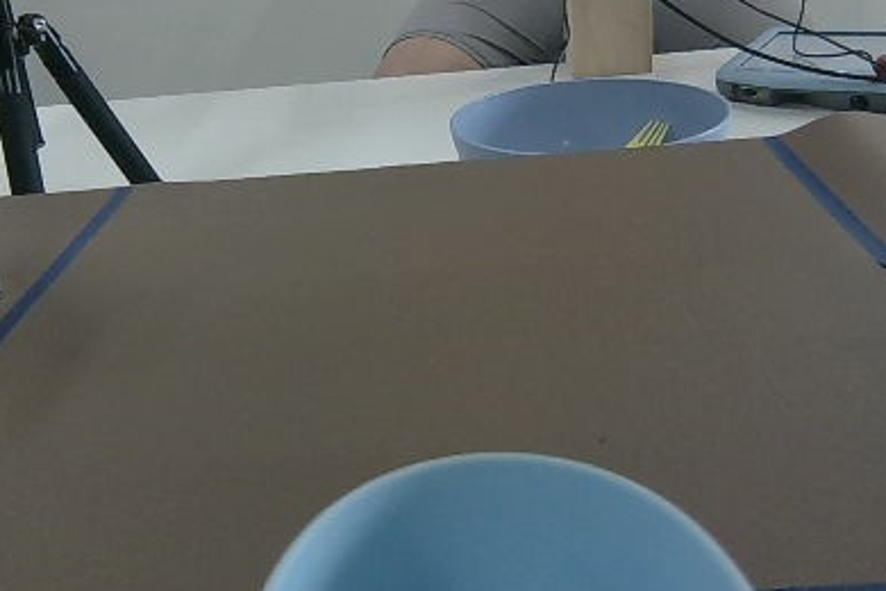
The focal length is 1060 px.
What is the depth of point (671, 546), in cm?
18.0
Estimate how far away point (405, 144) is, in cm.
104.5
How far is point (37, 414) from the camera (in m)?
0.41
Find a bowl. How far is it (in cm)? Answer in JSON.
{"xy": [598, 112], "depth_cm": 82.9}
